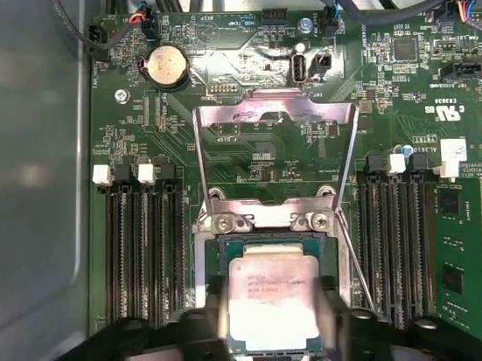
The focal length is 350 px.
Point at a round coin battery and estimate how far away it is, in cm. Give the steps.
Location: (165, 66)
Endpoints: (152, 49), (180, 87)
Size in the image = sqrt((180 - 152)**2 + (87 - 49)**2) = 47 px
Physical size ~ 2.4 cm
Distance from the camera = focal length * physical size / size in the image = 350 * 2.4 / 47 = 17.9 cm
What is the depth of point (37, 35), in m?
0.137
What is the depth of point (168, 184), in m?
0.168
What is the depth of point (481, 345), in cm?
8.6
